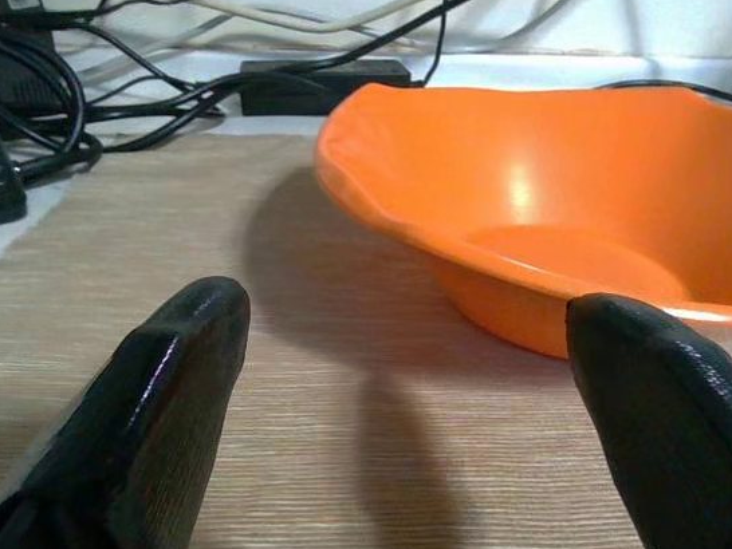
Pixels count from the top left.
From the viewpoint of this photo, the spot at [649, 407] is 2.9 inches away.
The camera is separated from the spot at [189, 407] by 2.9 inches.
In this photo, of the spot at [300, 12] and the spot at [484, 323], the one closer to the camera is the spot at [484, 323].
